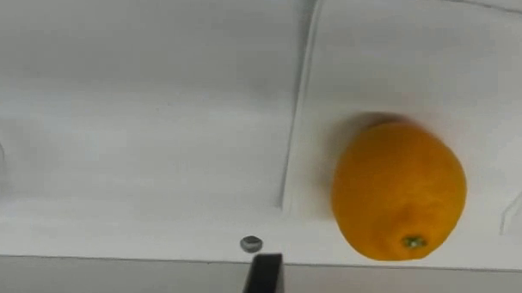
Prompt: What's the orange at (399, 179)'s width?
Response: Approximately 60 mm.

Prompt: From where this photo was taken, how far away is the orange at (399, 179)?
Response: Approximately 269 mm.

